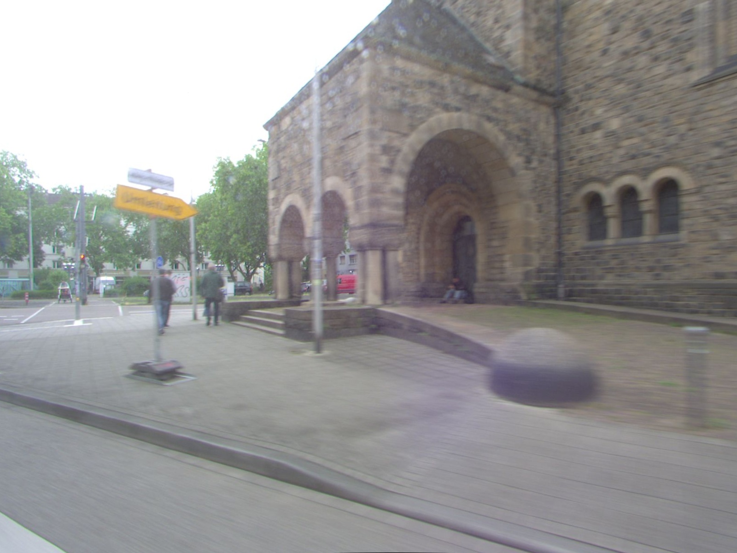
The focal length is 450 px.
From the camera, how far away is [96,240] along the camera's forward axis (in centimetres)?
7384

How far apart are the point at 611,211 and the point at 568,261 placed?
1934 millimetres

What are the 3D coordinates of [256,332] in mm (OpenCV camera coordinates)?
(-2846, 1397, 11720)

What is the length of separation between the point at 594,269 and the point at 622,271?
820mm

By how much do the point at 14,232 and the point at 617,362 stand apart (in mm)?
92990

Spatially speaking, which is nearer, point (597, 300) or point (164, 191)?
point (164, 191)

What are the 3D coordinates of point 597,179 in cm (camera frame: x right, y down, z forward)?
(676, -276, 1308)

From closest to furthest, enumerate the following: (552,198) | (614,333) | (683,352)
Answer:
(683,352) → (614,333) → (552,198)

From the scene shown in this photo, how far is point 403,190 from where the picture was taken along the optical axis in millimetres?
11105

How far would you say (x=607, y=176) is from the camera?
1289 centimetres

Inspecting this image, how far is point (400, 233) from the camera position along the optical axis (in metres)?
11.0

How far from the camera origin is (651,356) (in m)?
6.79

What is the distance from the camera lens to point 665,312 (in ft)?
37.1

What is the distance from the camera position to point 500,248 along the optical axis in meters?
14.2

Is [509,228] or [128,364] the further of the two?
[509,228]

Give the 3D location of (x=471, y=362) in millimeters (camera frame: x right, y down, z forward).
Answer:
(1630, 1304, 7006)

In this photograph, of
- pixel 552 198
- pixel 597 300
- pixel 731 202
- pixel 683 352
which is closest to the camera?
pixel 683 352

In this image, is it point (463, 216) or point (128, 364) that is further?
point (463, 216)

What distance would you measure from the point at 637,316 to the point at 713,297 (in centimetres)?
210

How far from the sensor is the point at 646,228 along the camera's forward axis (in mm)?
12019

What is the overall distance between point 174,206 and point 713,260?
39.0ft

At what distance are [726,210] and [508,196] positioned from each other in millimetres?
5462

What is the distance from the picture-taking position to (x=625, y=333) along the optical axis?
8.89 meters
